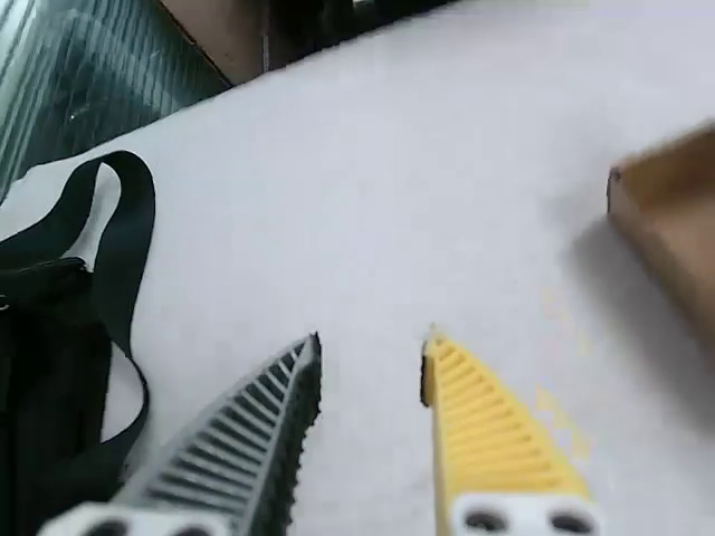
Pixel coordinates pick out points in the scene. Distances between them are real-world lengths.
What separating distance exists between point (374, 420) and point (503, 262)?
12.4 cm

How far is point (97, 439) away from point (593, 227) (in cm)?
37.7

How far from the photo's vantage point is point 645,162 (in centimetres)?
27.3

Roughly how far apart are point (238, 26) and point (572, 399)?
5.384 feet

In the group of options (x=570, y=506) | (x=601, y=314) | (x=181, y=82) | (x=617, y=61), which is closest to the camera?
(x=570, y=506)

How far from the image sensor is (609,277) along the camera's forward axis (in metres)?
0.28

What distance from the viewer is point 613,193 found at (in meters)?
0.28

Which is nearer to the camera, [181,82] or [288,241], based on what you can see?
[288,241]

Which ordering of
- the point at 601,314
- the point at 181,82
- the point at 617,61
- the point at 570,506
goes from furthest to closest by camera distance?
the point at 181,82 > the point at 617,61 > the point at 601,314 > the point at 570,506

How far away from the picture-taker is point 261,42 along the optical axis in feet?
5.57

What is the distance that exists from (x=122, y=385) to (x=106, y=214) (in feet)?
0.71

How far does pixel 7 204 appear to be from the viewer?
657mm

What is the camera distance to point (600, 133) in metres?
0.35

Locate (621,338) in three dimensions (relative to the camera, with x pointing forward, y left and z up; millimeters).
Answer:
(266, -138, -36)

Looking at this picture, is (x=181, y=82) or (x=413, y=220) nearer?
(x=413, y=220)

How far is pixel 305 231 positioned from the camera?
0.40 m

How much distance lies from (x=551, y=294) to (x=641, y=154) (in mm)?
88

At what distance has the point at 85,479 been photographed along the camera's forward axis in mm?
338

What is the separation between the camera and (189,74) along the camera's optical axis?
1.36 metres

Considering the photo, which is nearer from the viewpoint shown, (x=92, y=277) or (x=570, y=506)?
(x=570, y=506)

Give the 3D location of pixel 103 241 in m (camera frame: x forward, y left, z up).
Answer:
(0.480, 0.243, 0.026)

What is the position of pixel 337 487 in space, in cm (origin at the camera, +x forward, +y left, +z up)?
(29.2, 1.2, -12.6)

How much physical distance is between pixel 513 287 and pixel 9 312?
17.00 inches
